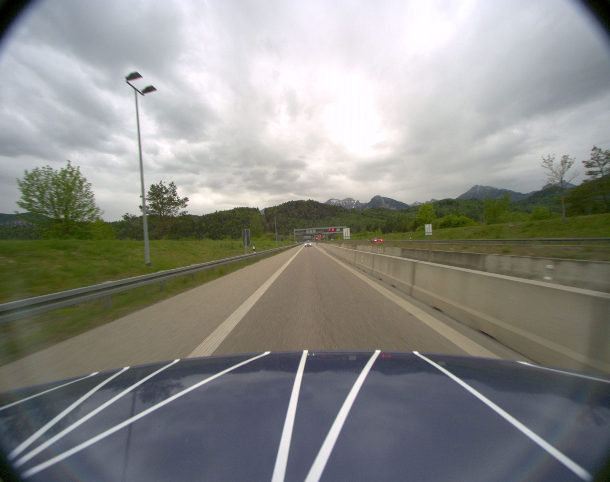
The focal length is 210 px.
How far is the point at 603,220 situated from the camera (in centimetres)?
2047

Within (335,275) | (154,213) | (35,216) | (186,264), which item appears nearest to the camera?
(335,275)

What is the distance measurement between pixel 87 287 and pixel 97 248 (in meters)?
6.73

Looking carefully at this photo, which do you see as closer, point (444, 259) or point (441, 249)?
point (444, 259)

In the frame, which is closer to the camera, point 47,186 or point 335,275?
point 335,275

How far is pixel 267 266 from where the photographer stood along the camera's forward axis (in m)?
14.8

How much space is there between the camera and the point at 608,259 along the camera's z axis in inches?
215

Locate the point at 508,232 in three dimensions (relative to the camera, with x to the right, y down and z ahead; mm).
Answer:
(26403, -1364, 27997)

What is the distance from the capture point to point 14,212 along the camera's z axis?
50.7 feet

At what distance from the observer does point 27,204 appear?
1502 centimetres

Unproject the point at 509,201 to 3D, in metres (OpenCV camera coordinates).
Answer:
(34.17, -7.06, 36.03)

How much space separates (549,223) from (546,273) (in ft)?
94.3

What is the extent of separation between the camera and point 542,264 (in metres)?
5.99

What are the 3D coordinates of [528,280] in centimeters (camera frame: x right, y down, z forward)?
(654, 110, 631)

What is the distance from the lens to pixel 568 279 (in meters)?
5.38

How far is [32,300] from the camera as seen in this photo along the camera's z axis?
6.49 m

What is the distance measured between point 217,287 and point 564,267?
10.5 metres

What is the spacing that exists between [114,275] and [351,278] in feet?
34.6

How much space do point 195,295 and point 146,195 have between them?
2315 cm

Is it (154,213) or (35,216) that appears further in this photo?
(154,213)

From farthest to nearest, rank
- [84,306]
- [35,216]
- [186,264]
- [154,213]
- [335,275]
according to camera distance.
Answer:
[154,213], [35,216], [186,264], [335,275], [84,306]

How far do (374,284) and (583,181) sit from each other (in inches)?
1539

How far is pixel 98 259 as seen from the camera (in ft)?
37.3
